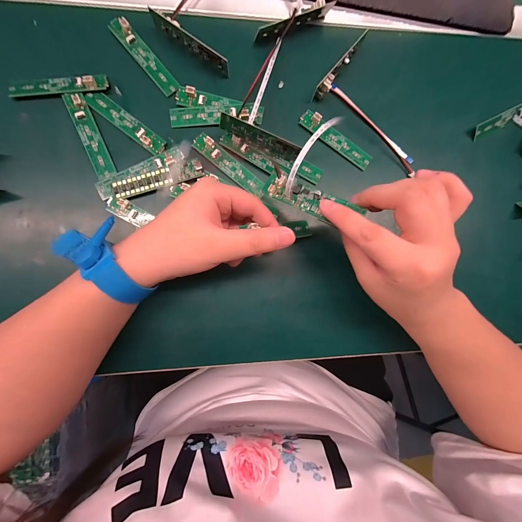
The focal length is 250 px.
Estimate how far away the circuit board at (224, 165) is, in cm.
24.0
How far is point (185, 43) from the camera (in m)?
0.229
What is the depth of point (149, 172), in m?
0.227
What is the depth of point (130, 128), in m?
0.227
